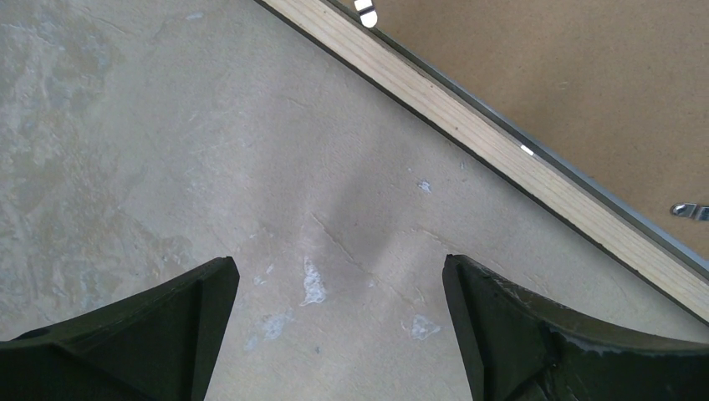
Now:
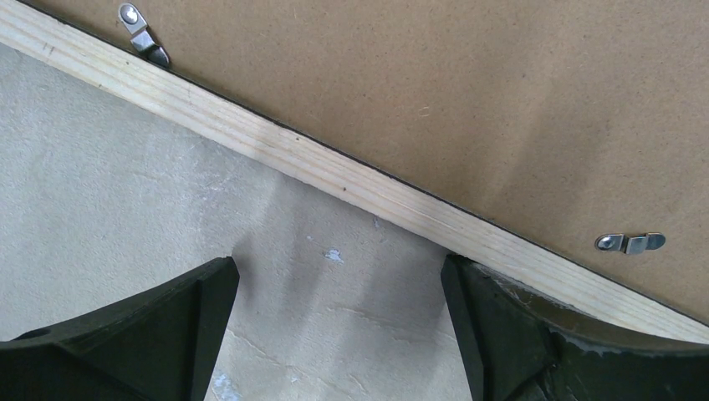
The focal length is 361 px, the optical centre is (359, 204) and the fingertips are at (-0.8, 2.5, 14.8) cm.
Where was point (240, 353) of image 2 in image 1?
[333, 256]
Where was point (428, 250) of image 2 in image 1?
[497, 193]
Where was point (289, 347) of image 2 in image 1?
[373, 257]
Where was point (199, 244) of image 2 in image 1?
[323, 161]
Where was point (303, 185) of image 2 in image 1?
[421, 122]
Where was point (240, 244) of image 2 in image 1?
[355, 166]
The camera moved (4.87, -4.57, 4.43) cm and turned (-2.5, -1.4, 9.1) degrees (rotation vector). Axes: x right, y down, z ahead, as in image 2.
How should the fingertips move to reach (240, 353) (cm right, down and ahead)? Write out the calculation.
Match in image 1: (333, 256)
Lens distortion: small
Corrected for the turn = (333, 256) rotated by (2.5, 1.4, -9.1) degrees = (349, 243)
Disparity in y = 243 − 353 = -110 px
Pixels from centre = 243 − 204 = 39 px
Depth = (focal length × move down − pixels from centre × move ahead) / disparity = (361 × (-4.57) − 39 × 4.43) / (-110) = (-1649.77 − 172.77) / (-110) = -1822.54 / (-110) = 16.6 cm
Right of the camera = (x − centre x) × depth / focal length = (240 − 359) × 16.6 / 361 = -5.5 cm
Down from the camera = (y − centre y) × depth / focal length = (353 − 204) × 16.6 / 361 = 6.9 cm
From the fingertips = (right, down, depth) − fingertips = (-5.5, 6.9, 16.6) − (-0.8, 2.5, 14.8) = (-4.7, 4.4, 1.8) cm
Between the fingers? no
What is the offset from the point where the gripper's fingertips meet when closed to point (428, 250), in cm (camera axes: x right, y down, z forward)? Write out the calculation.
Match in image 1: (497, 193)
Lens distortion: small
Corrected for the turn = (497, 193) rotated by (2.5, 1.4, -9.1) degrees = (503, 154)
Disparity in y = 154 − 250 = -96 px
Pixels from centre = 154 − 204 = -50 px
Depth = (focal length × move down − pixels from centre × move ahead) / disparity = (361 × (-4.57) − (-50) × 4.43) / (-96) = (-1649.77 − (-221.5)) / (-96) = -1428.27 / (-96) = 14.9 cm
Right of the camera = (x − centre x) × depth / focal length = (428 − 359) × 14.9 / 361 = 2.8 cm
Down from the camera = (y − centre y) × depth / focal length = (250 − 204) × 14.9 / 361 = 1.9 cm
From the fingertips = (right, down, depth) − fingertips = (2.8, 1.9, 14.9) − (-0.8, 2.5, 14.8) = (3.6, -0.6, 0.1) cm
Between the fingers? maybe
